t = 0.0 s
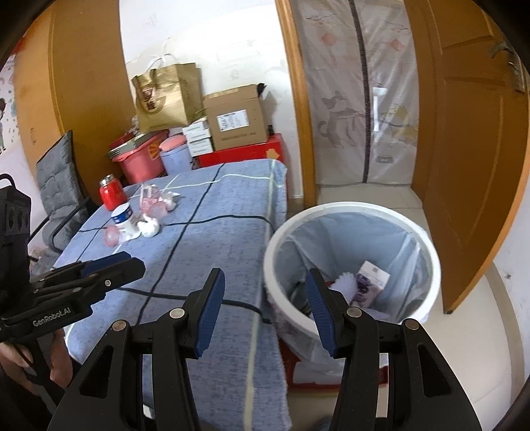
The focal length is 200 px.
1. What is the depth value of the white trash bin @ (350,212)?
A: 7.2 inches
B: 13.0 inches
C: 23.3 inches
B: 13.0 inches
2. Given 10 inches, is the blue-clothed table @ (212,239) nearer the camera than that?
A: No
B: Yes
A: No
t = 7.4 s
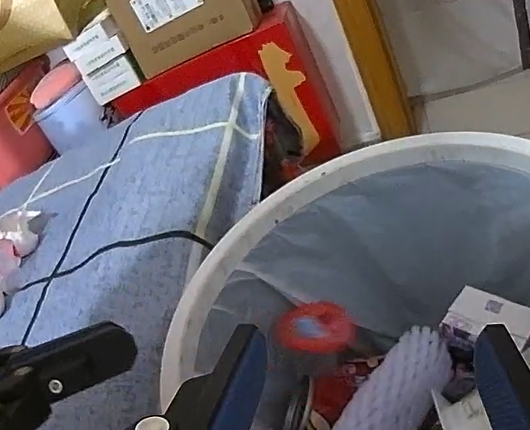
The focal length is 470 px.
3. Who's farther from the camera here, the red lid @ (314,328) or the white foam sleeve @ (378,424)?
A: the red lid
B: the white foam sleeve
A: the red lid
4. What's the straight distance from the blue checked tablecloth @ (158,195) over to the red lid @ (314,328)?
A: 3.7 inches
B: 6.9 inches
B: 6.9 inches
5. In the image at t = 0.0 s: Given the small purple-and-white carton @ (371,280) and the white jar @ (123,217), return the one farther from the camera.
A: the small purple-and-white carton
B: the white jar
B: the white jar
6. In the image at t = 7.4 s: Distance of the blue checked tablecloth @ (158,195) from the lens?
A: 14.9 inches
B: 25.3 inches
A: 14.9 inches
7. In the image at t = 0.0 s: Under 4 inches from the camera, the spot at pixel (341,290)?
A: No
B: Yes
A: No
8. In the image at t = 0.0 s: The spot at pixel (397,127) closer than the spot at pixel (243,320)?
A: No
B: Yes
A: No
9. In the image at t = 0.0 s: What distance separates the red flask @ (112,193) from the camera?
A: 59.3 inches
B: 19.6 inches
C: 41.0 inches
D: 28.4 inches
B: 19.6 inches
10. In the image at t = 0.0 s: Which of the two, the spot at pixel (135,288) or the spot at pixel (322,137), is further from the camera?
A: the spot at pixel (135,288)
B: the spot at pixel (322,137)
B: the spot at pixel (322,137)
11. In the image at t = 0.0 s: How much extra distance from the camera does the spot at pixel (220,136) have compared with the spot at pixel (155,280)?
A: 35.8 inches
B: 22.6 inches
B: 22.6 inches
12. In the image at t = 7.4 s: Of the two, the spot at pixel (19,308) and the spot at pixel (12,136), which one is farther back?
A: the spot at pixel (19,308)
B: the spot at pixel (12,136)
B: the spot at pixel (12,136)
